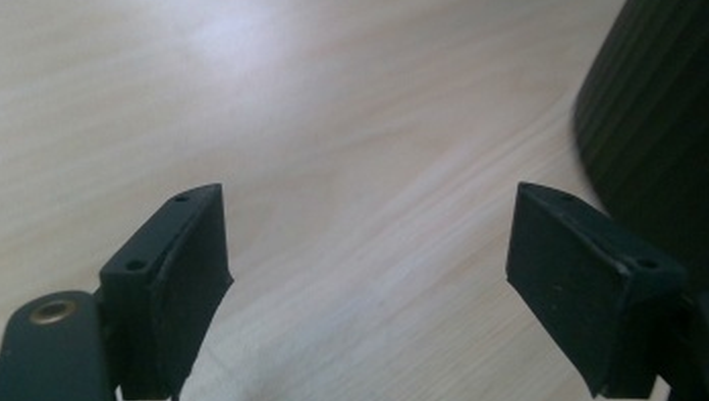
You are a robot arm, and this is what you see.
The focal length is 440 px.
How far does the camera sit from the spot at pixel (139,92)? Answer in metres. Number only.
0.206
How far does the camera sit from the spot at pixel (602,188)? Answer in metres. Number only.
0.189
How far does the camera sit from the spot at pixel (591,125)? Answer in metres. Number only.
0.194
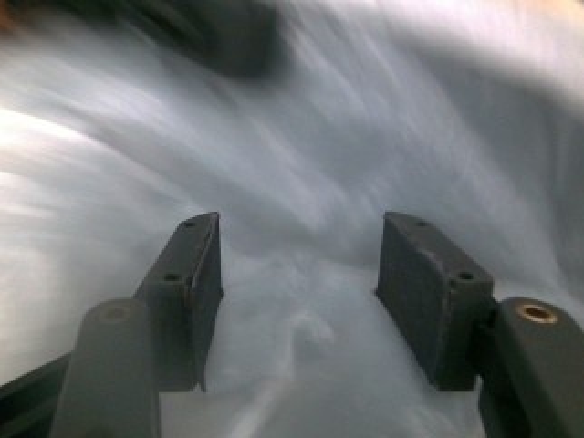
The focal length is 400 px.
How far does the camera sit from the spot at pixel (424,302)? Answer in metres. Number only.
0.085
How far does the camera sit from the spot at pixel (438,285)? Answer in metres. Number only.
0.078
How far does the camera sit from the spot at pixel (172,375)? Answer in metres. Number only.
0.078
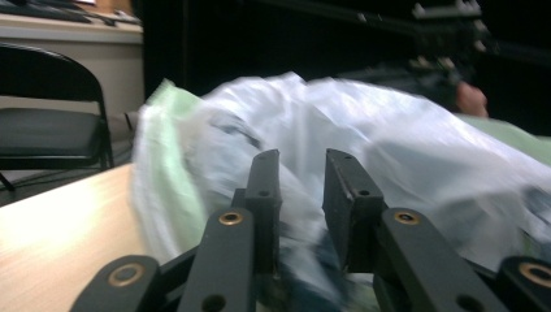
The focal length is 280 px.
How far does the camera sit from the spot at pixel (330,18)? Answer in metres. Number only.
1.193
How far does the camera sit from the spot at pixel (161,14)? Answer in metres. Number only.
1.314
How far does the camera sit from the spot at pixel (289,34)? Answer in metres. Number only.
1.310
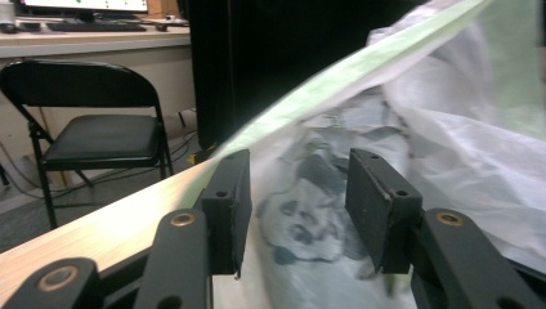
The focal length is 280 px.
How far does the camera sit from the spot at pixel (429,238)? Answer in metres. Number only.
0.065
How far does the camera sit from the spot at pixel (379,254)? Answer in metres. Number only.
0.080
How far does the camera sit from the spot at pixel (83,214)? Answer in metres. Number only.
1.327
